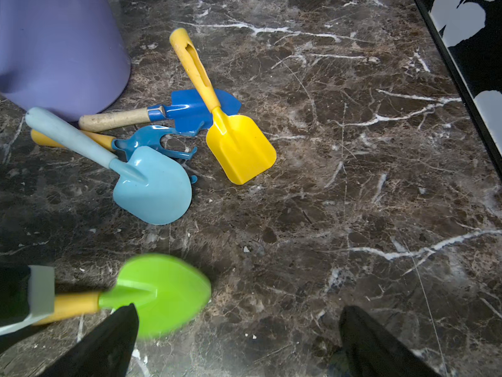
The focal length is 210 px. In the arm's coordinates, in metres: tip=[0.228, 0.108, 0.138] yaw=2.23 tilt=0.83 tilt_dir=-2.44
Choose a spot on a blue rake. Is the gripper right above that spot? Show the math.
Blue rake: at (150, 140)
Where the gripper would land: (243, 294)
Gap right in the image ≈ -0.121 m
Gap up in the image ≈ 0.171 m
Image right, in the arm's axes = (cos(yaw), sin(yaw)) = (cos(2.23), sin(2.23)) = (-0.612, 0.790)
Image up, in the arm's axes = (-sin(yaw), cos(yaw)) = (-0.790, -0.612)
Move = gap right * image right + gap up * image up = -0.121 * (-0.612, 0.790) + 0.171 * (-0.790, -0.612) = (-0.061, -0.200) m
Goal = tip + move = (0.228, 0.108) + (-0.061, -0.200) = (0.167, -0.092) m
Distance to move = sqrt((-0.061)^2 + (-0.200)^2) = 0.209 m
Lined up (within 0.02 m)? 0.209 >= 0.02, so no
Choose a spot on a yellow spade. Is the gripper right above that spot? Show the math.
Yellow spade: at (237, 147)
Where the gripper would land: (243, 294)
Gap right in the image ≈ -0.006 m
Gap up in the image ≈ 0.160 m
Image right, in the arm's axes = (cos(yaw), sin(yaw)) = (cos(2.23), sin(2.23)) = (-0.612, 0.790)
Image up, in the arm's axes = (-sin(yaw), cos(yaw)) = (-0.790, -0.612)
Move = gap right * image right + gap up * image up = -0.006 * (-0.612, 0.790) + 0.160 * (-0.790, -0.612) = (-0.123, -0.103) m
Goal = tip + move = (0.228, 0.108) + (-0.123, -0.103) = (0.105, 0.005) m
Distance to move = sqrt((-0.123)^2 + (-0.103)^2) = 0.160 m
Lined up (within 0.02 m)? 0.160 >= 0.02, so no
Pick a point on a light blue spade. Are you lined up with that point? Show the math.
Light blue spade: at (153, 189)
Where the gripper would land: (243, 294)
Gap right in the image ≈ -0.108 m
Gap up in the image ≈ 0.107 m
Image right, in the arm's axes = (cos(yaw), sin(yaw)) = (cos(2.23), sin(2.23)) = (-0.612, 0.790)
Image up, in the arm's axes = (-sin(yaw), cos(yaw)) = (-0.790, -0.612)
Move = gap right * image right + gap up * image up = -0.108 * (-0.612, 0.790) + 0.107 * (-0.790, -0.612) = (-0.018, -0.151) m
Goal = tip + move = (0.228, 0.108) + (-0.018, -0.151) = (0.210, -0.043) m
Distance to move = sqrt((-0.018)^2 + (-0.151)^2) = 0.152 m
Lined up (within 0.02 m)? 0.152 >= 0.02, so no
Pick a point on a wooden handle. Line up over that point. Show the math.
Wooden handle: at (120, 119)
Where the gripper would land: (243, 294)
Gap right in the image ≈ -0.159 m
Gap up in the image ≈ 0.194 m
Image right, in the arm's axes = (cos(yaw), sin(yaw)) = (cos(2.23), sin(2.23)) = (-0.612, 0.790)
Image up, in the arm's axes = (-sin(yaw), cos(yaw)) = (-0.790, -0.612)
Move = gap right * image right + gap up * image up = -0.159 * (-0.612, 0.790) + 0.194 * (-0.790, -0.612) = (-0.056, -0.244) m
Goal = tip + move = (0.228, 0.108) + (-0.056, -0.244) = (0.172, -0.136) m
Distance to move = sqrt((-0.056)^2 + (-0.244)^2) = 0.250 m
Lined up before moving (within 0.02 m)? 0.250 >= 0.02, so no
